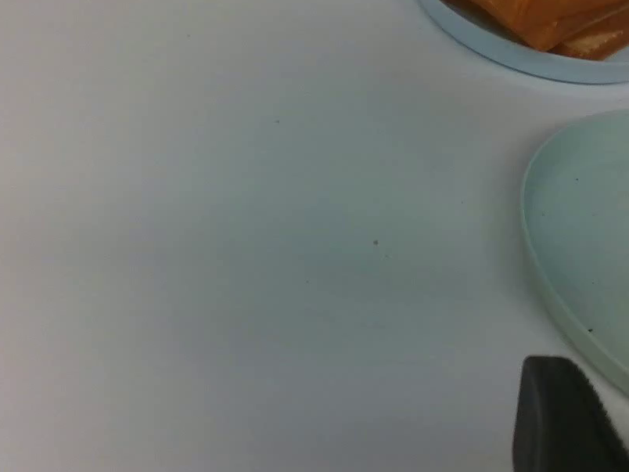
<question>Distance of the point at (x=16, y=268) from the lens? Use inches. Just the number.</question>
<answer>10.3</answer>
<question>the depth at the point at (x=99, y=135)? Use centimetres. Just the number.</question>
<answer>31.3</answer>
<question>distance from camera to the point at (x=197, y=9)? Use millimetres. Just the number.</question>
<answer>391</answer>
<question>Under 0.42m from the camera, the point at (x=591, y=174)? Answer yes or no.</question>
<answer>Yes</answer>
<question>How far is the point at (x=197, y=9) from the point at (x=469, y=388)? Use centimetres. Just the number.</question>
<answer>25.8</answer>
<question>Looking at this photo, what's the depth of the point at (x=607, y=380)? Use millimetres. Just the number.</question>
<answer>252</answer>
